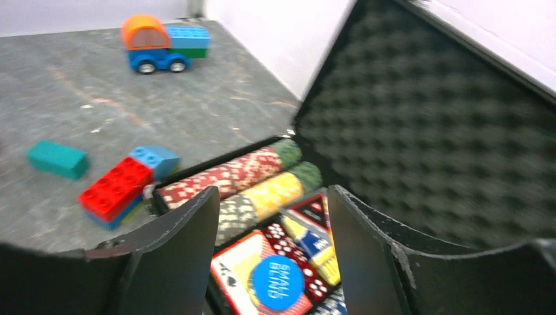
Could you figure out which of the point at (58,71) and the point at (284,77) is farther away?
I'd go with the point at (284,77).
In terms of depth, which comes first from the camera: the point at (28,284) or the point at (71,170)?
The point at (28,284), it seems.
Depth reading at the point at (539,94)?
I'd say 20.6 cm.
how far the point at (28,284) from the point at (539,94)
Best guess: 28.9 cm.
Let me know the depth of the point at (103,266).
The point at (103,266) sits about 5.0 cm away.
